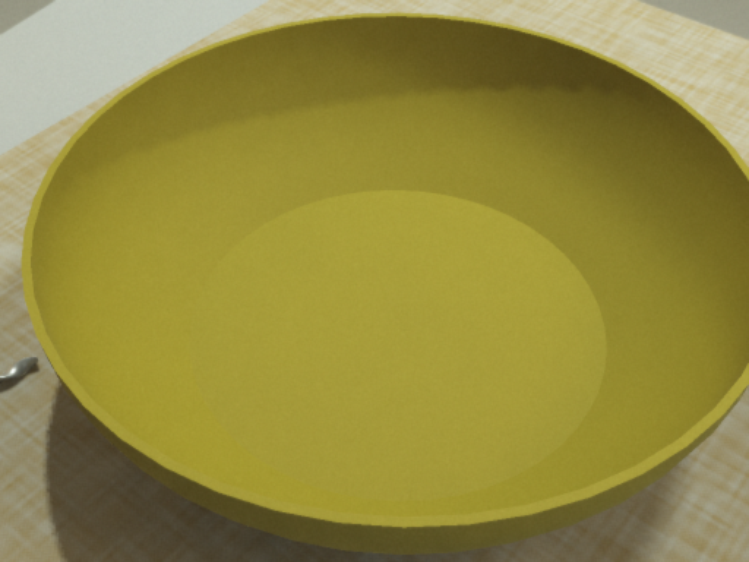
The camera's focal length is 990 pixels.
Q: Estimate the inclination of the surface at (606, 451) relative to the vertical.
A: 50 degrees
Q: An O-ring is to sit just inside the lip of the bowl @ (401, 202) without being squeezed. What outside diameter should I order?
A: 23 cm
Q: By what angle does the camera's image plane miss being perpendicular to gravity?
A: 45 degrees
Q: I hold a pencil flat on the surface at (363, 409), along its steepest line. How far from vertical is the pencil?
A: 90 degrees
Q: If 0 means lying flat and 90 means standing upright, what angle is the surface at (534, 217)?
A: 35 degrees
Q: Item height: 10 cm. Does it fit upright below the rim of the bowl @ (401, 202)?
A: No
